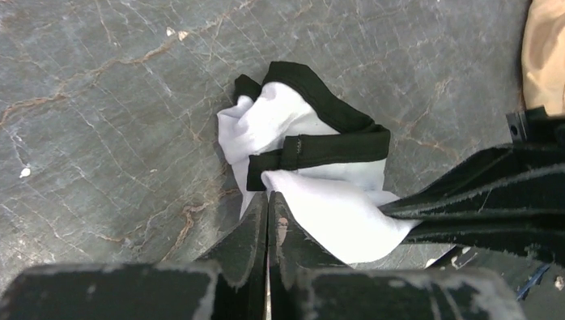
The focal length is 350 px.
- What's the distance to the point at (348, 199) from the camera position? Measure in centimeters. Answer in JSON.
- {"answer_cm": 18.0}
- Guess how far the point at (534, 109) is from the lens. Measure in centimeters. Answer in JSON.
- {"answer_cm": 19.4}
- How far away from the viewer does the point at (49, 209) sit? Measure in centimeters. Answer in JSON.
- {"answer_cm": 16.5}
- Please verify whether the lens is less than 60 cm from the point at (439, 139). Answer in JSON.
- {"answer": true}
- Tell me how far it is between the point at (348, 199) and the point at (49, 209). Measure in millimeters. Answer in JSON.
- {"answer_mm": 147}
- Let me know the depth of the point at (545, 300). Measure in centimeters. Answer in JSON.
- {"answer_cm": 31.2}
